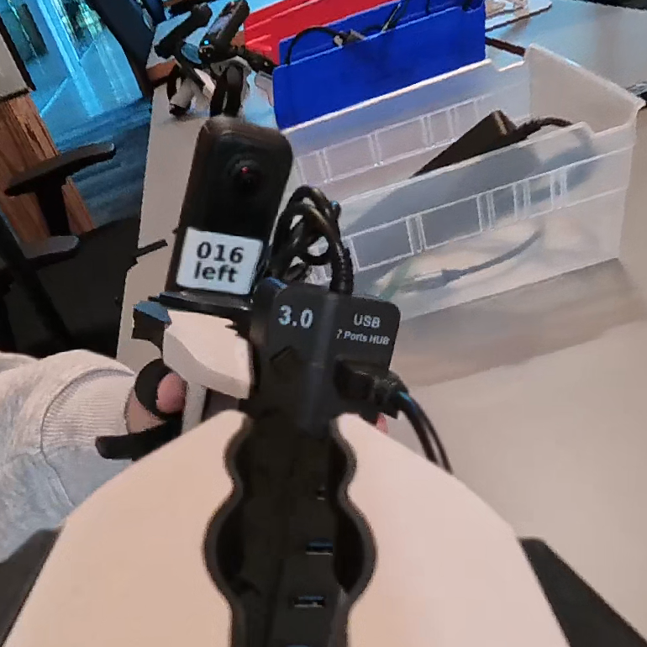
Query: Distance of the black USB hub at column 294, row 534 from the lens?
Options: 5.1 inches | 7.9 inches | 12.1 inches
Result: 7.9 inches
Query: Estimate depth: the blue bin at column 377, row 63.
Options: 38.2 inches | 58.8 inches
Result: 38.2 inches
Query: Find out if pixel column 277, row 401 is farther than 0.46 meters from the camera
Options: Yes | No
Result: No
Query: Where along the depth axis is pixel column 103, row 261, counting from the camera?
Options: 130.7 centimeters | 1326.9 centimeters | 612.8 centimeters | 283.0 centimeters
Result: 130.7 centimeters
